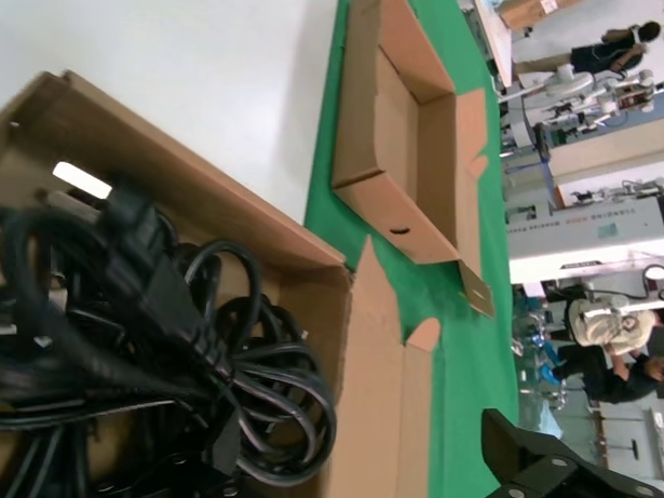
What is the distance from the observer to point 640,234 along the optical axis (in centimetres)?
194.2

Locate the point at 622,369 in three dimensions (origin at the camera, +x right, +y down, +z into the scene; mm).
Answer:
(2408, 1003, 3477)

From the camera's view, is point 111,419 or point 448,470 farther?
point 448,470

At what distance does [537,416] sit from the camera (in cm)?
372.5

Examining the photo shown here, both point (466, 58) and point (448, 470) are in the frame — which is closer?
point (448, 470)

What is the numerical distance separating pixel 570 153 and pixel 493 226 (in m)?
6.897

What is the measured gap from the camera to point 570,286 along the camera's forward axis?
3.847m

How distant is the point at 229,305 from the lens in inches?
9.27

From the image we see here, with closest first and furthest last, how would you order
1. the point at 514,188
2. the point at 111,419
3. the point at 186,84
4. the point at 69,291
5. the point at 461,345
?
the point at 69,291 < the point at 111,419 < the point at 186,84 < the point at 461,345 < the point at 514,188

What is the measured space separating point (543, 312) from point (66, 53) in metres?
4.760

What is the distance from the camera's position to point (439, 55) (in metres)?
0.703

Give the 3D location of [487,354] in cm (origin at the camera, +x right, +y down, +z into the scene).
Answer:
(23.6, 16.0, 64.0)

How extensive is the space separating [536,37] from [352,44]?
5.857 meters

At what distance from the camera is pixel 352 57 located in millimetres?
410

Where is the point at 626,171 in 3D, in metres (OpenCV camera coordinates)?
(4.401, -1.163, 6.283)

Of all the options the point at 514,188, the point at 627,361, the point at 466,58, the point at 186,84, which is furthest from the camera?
the point at 514,188

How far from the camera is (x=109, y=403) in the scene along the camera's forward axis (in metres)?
0.164

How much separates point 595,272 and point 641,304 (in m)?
0.243

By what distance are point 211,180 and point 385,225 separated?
232 millimetres

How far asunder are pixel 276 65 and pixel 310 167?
0.290 ft

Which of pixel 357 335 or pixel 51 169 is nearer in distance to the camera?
pixel 51 169

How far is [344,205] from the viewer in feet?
1.259

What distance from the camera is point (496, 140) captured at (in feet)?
3.052
